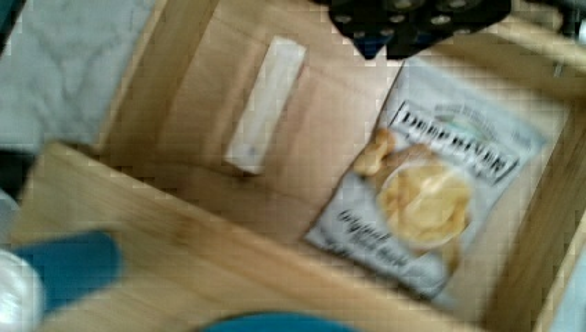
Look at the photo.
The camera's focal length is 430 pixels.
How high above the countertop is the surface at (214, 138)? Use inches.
Its height is 1.0 inches.
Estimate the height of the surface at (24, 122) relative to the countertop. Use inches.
Its height is 0.0 inches.
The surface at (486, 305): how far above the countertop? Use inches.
Its height is 1.0 inches.
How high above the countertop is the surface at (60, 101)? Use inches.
Its height is 0.0 inches.
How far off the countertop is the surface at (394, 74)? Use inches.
It's 0.8 inches up.
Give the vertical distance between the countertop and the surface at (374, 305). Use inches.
It's 4.8 inches up.
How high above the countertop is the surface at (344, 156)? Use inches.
It's 0.9 inches up.
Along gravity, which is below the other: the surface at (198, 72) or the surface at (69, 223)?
It's the surface at (198, 72).
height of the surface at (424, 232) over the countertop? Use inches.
It's 2.5 inches up.
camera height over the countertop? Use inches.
It's 16.1 inches up.
